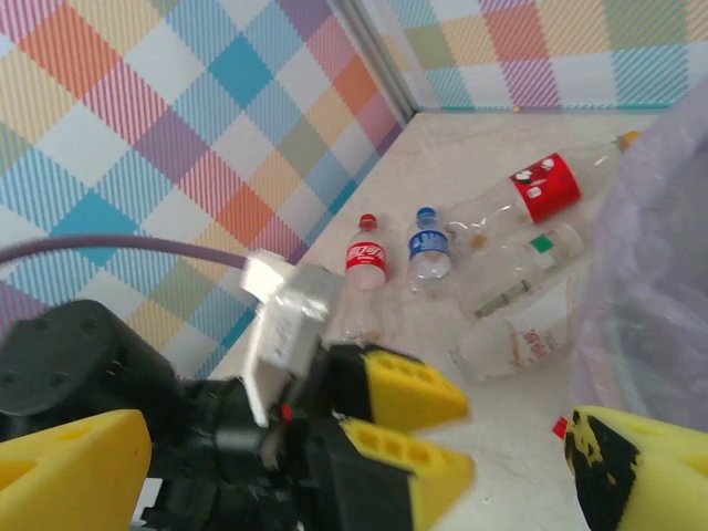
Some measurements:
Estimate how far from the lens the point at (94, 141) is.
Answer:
625 millimeters
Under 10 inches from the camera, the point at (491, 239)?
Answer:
nope
